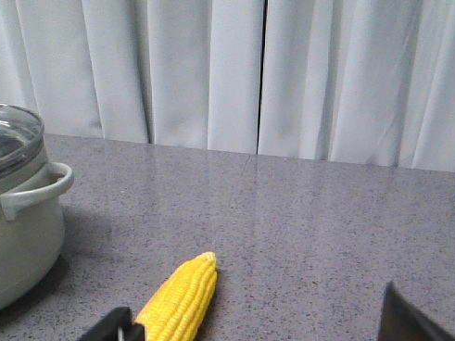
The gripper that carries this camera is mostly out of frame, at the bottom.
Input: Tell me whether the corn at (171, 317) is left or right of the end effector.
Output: left
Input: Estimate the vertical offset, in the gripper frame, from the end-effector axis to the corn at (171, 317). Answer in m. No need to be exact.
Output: 0.14 metres down
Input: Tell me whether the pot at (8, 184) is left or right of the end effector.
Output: left
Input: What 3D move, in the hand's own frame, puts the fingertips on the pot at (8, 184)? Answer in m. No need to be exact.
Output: 0.20 metres left, 0.04 metres down, 0.26 metres forward
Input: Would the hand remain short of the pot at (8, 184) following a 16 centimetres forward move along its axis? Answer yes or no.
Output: yes
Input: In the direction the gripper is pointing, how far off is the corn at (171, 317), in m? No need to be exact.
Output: 0.21 metres
